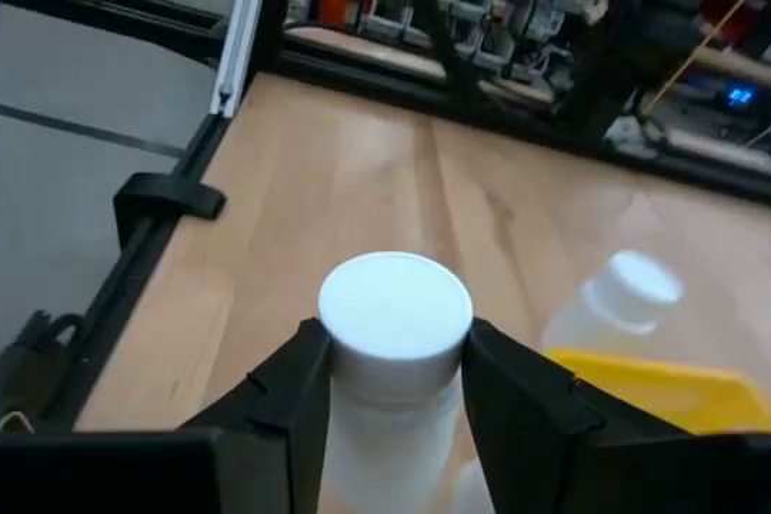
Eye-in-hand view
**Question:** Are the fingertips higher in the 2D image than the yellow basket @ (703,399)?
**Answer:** Yes.

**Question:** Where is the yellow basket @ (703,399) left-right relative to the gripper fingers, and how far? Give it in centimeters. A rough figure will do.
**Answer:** Something like 16 centimetres right.

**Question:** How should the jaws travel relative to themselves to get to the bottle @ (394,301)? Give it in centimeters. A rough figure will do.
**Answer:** 0 centimetres right, 1 centimetre up and 0 centimetres back to get there.

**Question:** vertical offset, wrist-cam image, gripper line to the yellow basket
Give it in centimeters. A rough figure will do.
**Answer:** Just 8 centimetres down.

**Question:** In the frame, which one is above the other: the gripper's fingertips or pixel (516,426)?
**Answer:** In the frame, the gripper's fingertips are above pixel (516,426).

